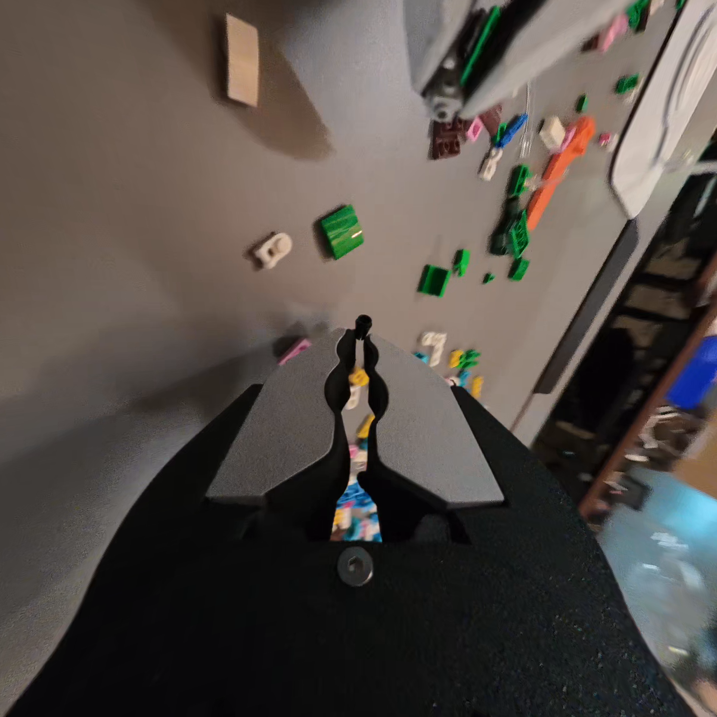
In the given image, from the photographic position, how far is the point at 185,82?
81mm

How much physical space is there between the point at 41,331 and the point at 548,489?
0.14 m

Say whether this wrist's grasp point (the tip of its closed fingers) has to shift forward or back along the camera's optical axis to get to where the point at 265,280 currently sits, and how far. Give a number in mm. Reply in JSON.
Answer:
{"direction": "back", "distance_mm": 26}

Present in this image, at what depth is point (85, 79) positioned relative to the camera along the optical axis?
0.07 meters

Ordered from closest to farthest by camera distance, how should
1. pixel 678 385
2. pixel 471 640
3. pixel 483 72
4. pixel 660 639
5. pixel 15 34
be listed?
pixel 471 640 → pixel 15 34 → pixel 483 72 → pixel 678 385 → pixel 660 639

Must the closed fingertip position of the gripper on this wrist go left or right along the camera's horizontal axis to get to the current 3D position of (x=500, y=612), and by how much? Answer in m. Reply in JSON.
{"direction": "right", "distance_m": 0.021}

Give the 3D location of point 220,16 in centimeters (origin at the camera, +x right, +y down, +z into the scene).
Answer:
(-3.7, -9.1, 8.0)

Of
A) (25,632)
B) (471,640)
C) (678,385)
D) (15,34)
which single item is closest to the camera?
(471,640)

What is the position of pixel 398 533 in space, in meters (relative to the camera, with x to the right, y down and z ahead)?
(0.027, 0.119, 0.206)

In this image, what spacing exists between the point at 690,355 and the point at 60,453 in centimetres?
176.1

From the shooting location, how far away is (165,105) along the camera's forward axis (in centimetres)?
8.1

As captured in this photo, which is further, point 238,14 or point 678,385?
point 678,385

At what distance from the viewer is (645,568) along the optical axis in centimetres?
277.2

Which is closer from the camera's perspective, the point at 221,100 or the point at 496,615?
the point at 496,615

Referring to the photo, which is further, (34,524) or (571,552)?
(34,524)

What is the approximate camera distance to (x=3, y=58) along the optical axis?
0.06 metres

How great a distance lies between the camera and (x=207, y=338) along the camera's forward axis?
112 millimetres

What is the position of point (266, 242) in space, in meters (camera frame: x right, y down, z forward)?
(-0.033, -0.042, 0.108)

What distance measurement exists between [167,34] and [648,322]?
6.896ft

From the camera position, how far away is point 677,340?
1.23 meters

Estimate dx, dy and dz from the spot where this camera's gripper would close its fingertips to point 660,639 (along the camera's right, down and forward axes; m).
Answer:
(2.676, 2.500, 2.526)

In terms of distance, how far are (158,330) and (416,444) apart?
0.09 meters

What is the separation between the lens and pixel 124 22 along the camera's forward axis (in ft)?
0.23

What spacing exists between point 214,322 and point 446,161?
0.441 ft

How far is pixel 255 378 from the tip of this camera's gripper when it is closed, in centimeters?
5.1

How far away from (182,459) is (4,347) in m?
0.06

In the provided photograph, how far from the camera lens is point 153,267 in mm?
93
